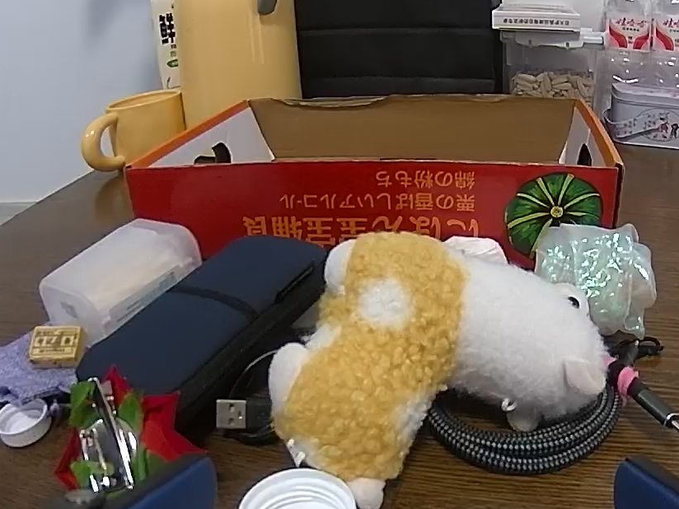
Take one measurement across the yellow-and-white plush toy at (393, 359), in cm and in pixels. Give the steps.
Real size ≈ 12.1 cm
Opposite edges: (273, 419), (549, 282)
Apparent size = √((549 − 273)² + (419 − 282)²) = 308 px
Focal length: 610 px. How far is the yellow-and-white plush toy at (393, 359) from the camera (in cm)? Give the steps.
Depth = focal length × real size / apparent size = 610 × 12.1 / 308 = 24.0 cm
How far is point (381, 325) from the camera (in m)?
0.22
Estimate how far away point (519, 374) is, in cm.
23.1
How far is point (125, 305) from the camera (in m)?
0.31
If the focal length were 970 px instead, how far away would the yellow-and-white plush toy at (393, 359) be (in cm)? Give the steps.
Depth = focal length × real size / apparent size = 970 × 12.1 / 308 = 38.1 cm
